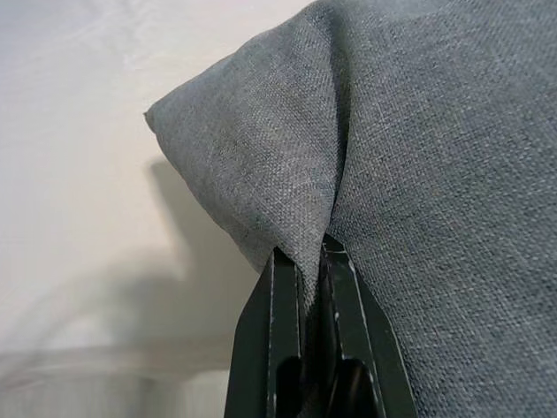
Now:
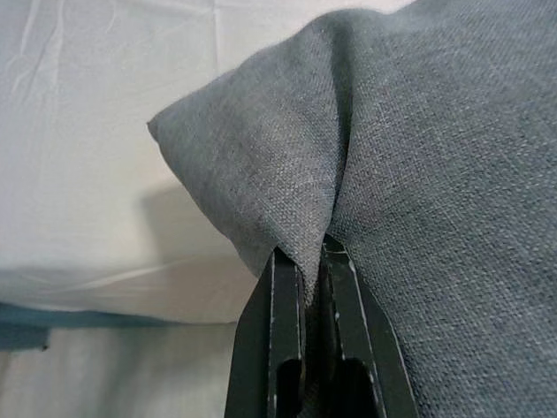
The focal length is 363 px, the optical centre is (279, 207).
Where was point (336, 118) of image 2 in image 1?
moved
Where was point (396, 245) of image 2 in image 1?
moved
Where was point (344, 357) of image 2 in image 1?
on the gripper
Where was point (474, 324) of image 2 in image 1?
moved
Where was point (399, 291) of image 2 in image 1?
moved
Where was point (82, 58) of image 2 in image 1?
out of view
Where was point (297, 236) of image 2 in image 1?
moved
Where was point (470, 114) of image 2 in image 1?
moved
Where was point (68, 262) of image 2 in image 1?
out of view
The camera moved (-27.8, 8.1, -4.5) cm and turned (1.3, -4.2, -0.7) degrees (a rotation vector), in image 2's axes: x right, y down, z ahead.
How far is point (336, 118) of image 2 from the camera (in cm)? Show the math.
Same point in image 1: it moved, so can't triangulate
Depth ≈ 10.7 cm
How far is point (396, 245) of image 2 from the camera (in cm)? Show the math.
Same point in image 1: it moved, so can't triangulate
Depth ≈ 9.2 cm
